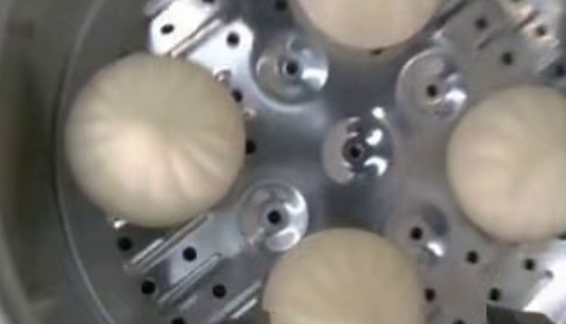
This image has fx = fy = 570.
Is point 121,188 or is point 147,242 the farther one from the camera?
Point 147,242
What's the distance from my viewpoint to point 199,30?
11.4 inches
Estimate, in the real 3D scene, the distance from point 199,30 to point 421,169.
5.1 inches
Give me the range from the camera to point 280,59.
11.3 inches
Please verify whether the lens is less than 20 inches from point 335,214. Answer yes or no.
Yes
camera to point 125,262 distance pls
11.0 inches
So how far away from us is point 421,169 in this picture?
11.1 inches
